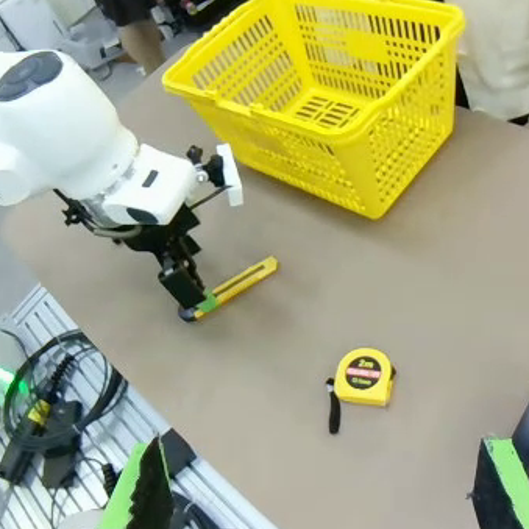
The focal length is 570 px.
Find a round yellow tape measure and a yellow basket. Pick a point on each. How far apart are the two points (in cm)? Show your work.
Round yellow tape measure: at (365, 372), depth: about 58.3 cm
Yellow basket: at (323, 83), depth: about 89.0 cm
Gap in the image plane: about 41.6 cm
Depth gap = 89.0 - 58.3 = 30.7 cm
Straight-line distance = sqrt(gap in the image plane^2 + depth gap^2) = sqrt(41.6^2 + 30.7^2) = 51.7 cm
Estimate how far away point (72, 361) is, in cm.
94.8
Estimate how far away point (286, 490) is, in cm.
55.9
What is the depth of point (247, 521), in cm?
69.8
